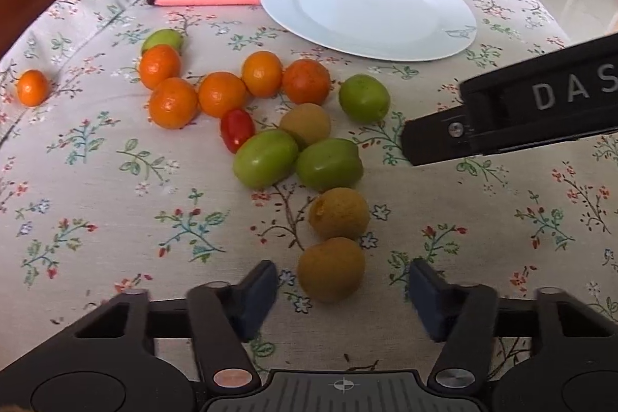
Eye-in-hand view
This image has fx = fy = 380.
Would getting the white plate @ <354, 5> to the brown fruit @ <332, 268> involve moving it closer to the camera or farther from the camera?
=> closer
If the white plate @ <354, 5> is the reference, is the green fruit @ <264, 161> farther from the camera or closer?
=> closer
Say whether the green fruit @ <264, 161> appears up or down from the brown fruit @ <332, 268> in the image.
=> up
